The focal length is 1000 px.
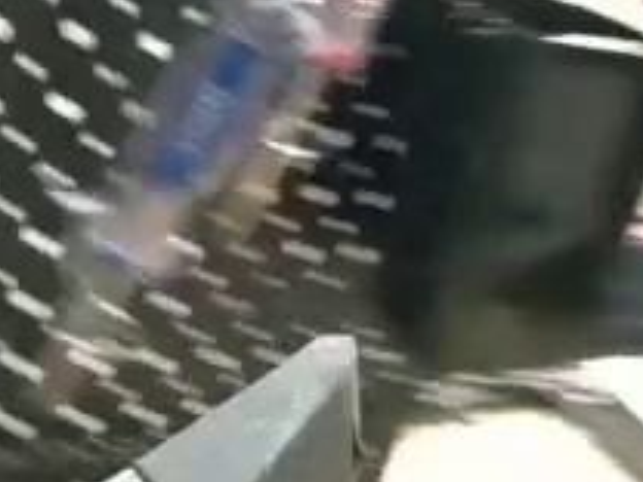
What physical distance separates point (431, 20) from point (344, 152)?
6.0cm

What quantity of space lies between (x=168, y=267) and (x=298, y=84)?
8.9 cm

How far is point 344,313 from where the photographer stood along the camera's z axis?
15.54 inches

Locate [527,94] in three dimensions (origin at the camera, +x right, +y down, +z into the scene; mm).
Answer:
(68, -48, 322)

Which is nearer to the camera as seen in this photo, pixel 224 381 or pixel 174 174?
pixel 174 174

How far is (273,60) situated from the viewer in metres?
0.331

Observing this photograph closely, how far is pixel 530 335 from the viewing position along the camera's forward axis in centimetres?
37.0

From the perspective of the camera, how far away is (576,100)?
12.75 inches

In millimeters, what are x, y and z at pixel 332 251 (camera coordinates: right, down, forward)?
(5, 4, 386)

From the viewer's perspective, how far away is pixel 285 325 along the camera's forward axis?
40.2 cm

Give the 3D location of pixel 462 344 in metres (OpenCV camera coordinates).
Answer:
(0.051, 0.037, 0.357)

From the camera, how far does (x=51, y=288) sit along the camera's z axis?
368 millimetres

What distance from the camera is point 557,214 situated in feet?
1.125

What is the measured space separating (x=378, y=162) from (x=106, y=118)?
0.308ft

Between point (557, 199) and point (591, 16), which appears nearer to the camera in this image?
point (557, 199)

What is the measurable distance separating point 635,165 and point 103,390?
0.213m

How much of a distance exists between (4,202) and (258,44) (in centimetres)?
9.8

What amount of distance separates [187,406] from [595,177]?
18.4 centimetres

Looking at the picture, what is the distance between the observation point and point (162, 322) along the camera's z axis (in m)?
0.390

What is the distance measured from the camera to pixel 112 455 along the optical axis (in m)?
0.409
